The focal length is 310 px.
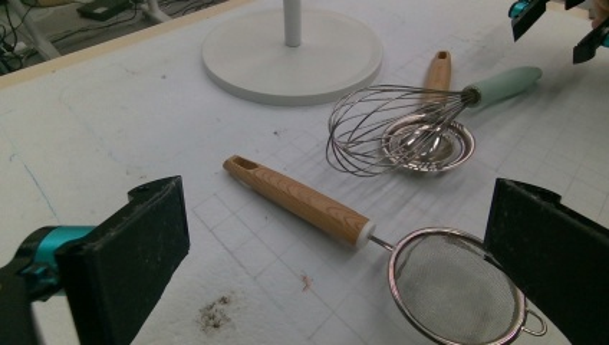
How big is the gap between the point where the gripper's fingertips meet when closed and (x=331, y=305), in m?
0.100

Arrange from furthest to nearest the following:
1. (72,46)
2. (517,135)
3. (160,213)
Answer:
(72,46), (517,135), (160,213)

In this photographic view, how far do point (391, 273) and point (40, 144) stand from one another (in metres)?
0.301

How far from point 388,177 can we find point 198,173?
150mm

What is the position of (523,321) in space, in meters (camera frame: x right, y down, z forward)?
(0.118, 0.081, 0.168)

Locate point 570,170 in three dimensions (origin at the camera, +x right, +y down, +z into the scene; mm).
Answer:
(222, -1, 258)

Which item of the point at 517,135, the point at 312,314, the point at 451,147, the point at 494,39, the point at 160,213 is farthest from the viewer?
the point at 494,39

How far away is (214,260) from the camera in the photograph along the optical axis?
20.0 cm

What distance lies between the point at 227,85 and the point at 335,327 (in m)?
0.241

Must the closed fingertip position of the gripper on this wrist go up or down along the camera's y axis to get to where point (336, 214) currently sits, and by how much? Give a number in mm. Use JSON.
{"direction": "down", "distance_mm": 19}

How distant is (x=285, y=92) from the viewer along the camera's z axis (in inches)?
11.86

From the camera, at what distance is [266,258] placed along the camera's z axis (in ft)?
0.662

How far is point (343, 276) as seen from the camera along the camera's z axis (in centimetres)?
19.5

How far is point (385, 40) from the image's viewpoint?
1.306ft

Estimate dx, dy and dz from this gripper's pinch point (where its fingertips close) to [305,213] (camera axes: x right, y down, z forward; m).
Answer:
(-0.009, 0.020, 0.091)

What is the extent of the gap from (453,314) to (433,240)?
0.047 metres

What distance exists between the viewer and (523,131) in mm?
289

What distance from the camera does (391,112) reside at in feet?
0.992

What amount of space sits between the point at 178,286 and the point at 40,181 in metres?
0.150

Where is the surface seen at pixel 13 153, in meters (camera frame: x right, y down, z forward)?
(-0.243, -0.016, 0.258)

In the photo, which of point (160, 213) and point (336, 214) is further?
point (336, 214)

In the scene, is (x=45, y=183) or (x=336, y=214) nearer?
(x=336, y=214)

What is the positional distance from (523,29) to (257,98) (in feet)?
0.911

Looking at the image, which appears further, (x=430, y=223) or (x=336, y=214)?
(x=430, y=223)

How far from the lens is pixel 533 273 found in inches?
3.05

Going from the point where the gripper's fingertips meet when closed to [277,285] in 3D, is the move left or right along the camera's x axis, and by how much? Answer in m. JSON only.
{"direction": "left", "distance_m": 0.026}

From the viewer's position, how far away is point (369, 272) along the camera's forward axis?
0.197 metres
